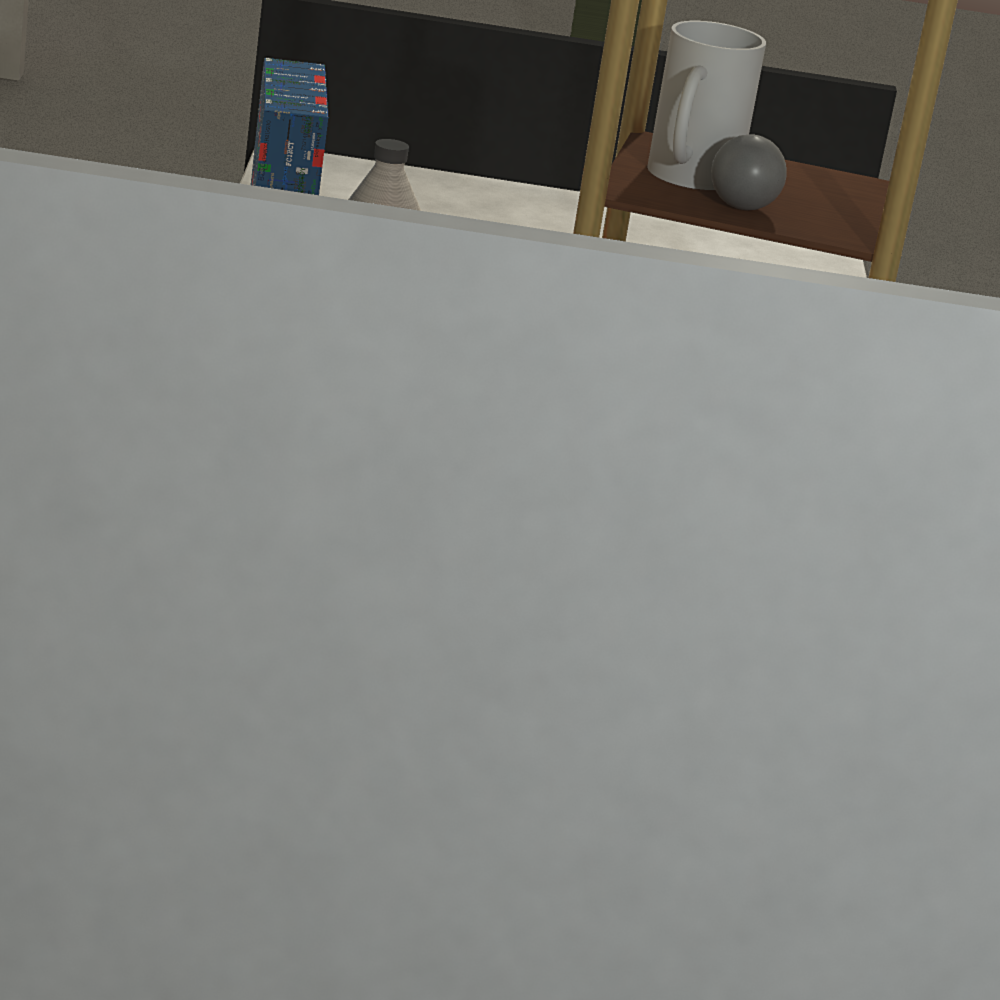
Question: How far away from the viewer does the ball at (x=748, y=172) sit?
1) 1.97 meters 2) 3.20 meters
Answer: 1

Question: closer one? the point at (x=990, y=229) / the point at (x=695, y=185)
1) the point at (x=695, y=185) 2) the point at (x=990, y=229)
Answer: 1

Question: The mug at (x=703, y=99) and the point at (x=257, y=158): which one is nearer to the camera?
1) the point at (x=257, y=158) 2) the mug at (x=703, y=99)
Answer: 2

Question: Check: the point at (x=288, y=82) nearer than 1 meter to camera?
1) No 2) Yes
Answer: 1

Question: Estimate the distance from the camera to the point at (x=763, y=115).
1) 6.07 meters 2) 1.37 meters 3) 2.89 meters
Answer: 3

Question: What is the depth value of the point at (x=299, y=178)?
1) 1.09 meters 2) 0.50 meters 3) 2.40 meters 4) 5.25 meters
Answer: 3

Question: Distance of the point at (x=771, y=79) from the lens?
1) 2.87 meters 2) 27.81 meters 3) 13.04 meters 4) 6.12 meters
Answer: 1

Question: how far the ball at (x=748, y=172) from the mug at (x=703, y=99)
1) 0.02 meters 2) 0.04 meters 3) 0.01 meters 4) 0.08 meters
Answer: 4

